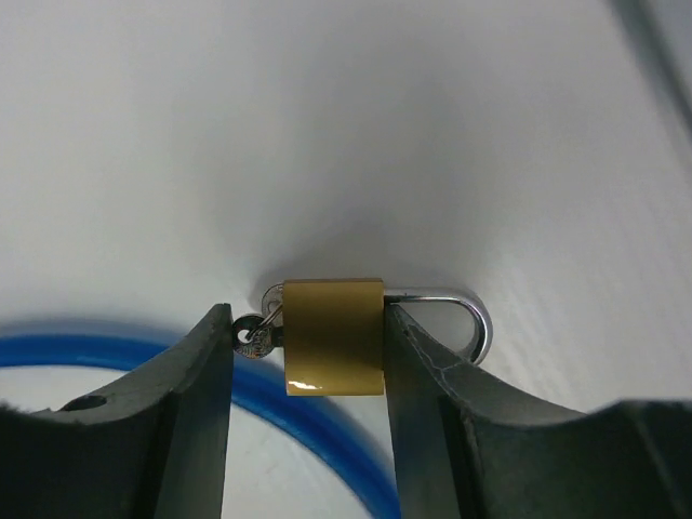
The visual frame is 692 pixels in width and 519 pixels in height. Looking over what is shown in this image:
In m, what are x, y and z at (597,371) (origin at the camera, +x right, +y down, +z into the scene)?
(0.078, 0.035, 0.150)

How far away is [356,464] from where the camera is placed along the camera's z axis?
160 mm

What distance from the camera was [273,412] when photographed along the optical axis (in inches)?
6.28

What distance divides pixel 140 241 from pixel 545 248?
5.48 inches

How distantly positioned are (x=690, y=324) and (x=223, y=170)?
154mm

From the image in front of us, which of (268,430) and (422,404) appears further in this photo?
(268,430)

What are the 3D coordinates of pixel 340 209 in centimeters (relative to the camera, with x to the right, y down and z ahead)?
(-0.2, -1.7, 15.5)

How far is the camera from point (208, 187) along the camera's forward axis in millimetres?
162

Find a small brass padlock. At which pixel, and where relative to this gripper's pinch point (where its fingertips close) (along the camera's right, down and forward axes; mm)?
[333, 336], offset (7, 6, -6)

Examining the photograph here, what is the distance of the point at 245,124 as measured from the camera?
6.15 inches

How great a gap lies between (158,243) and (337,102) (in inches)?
3.22

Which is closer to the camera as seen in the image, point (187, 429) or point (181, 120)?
point (187, 429)

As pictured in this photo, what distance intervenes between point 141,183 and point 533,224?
134mm

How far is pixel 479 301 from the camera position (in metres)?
0.15

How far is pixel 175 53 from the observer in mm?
156

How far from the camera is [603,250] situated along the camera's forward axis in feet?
0.47

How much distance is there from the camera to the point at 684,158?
139 mm

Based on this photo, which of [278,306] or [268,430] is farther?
[268,430]
